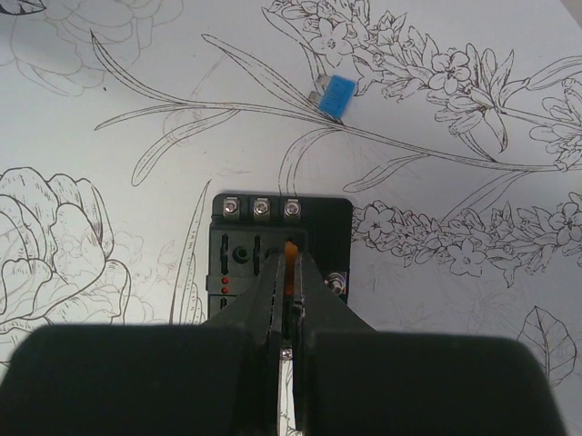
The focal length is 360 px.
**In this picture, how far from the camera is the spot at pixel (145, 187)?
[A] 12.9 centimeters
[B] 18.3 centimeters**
[B]

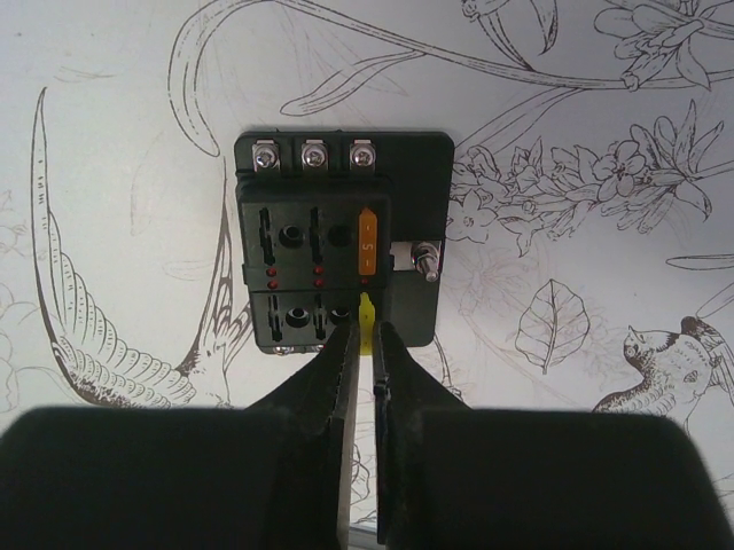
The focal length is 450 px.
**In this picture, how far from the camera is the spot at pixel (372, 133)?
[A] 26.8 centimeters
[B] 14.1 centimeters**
[B]

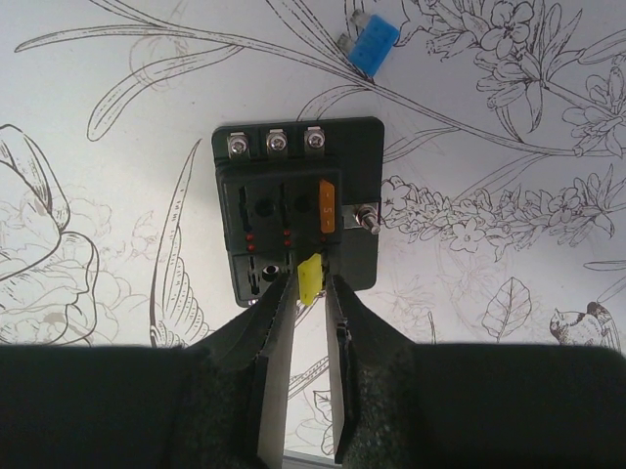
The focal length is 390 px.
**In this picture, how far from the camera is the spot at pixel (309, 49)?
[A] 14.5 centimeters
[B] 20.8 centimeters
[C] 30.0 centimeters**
[A]

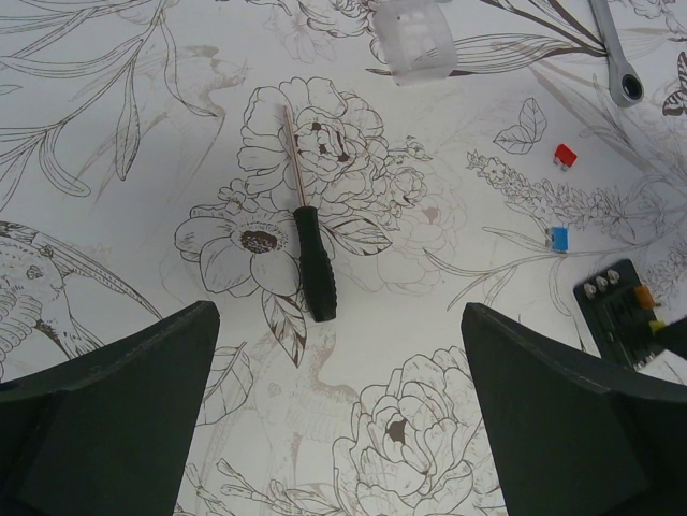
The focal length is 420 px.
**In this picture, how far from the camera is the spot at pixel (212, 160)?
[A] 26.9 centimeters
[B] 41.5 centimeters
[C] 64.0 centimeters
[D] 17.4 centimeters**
[A]

